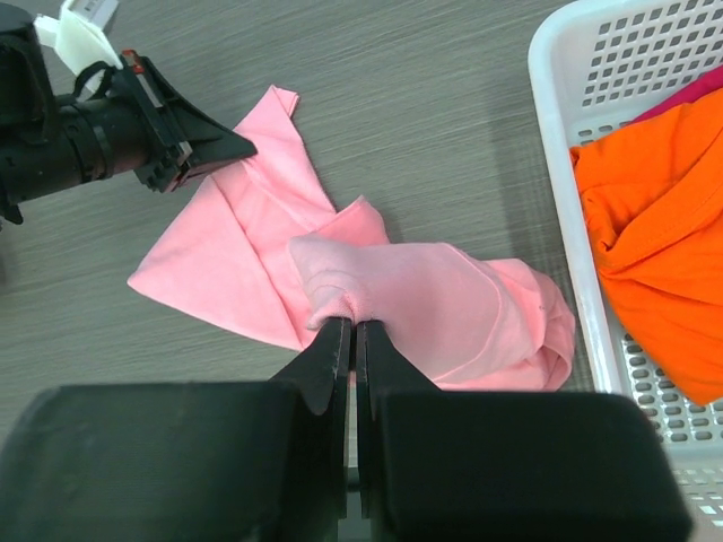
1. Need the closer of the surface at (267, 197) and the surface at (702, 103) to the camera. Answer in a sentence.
Of the two, the surface at (267, 197) and the surface at (702, 103), the one nearest the camera is the surface at (702, 103).
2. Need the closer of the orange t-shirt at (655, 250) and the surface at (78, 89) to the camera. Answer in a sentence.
Of the two, the orange t-shirt at (655, 250) and the surface at (78, 89), the one nearest the camera is the orange t-shirt at (655, 250).
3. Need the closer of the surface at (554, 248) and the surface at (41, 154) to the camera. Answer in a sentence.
Of the two, the surface at (554, 248) and the surface at (41, 154), the one nearest the camera is the surface at (41, 154).
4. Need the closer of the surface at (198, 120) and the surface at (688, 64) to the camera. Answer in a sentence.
Of the two, the surface at (198, 120) and the surface at (688, 64), the one nearest the camera is the surface at (688, 64).
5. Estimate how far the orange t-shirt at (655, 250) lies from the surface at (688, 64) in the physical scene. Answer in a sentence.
From the surface at (688, 64) to the orange t-shirt at (655, 250) it is 15 centimetres.
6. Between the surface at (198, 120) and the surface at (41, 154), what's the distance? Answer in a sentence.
A string stretched from the surface at (198, 120) to the surface at (41, 154) would measure 13 centimetres.
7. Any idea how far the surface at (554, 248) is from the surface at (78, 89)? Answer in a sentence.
In the real scene, the surface at (554, 248) and the surface at (78, 89) are separated by 41 centimetres, point to point.
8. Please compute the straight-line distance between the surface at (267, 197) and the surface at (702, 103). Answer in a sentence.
The distance from the surface at (267, 197) to the surface at (702, 103) is 36 centimetres.
